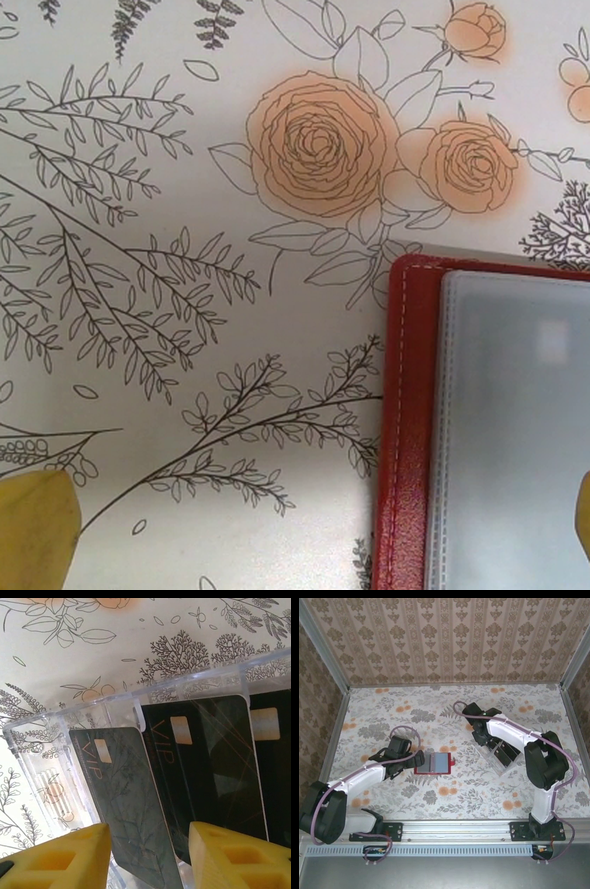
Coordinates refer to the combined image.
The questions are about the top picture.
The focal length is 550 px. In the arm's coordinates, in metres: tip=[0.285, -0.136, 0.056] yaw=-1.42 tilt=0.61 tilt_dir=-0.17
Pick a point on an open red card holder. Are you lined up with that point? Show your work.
Open red card holder: at (405, 445)
Spot straight below the gripper: (310, 451)
Error right in the picture: about 0.024 m
Error up in the picture: about 0.000 m
Picture right, in the arm's axes = (cos(yaw), sin(yaw)) = (cos(-1.42), sin(-1.42)) = (0.150, -0.989)
Picture up, in the arm's axes = (-sin(yaw), cos(yaw)) = (0.989, 0.150)
Move = error right * picture right + error up * picture up = 0.024 * (0.150, -0.989) + 0.000 * (0.989, 0.150) = (0.004, -0.024) m
New position = tip + move = (0.285, -0.136) + (0.004, -0.024) = (0.289, -0.160) m
Length of the move = sqrt(0.004^2 + (-0.024)^2) = 0.024 m
Lined up (within 0.02 m)? 0.024 >= 0.02, so no
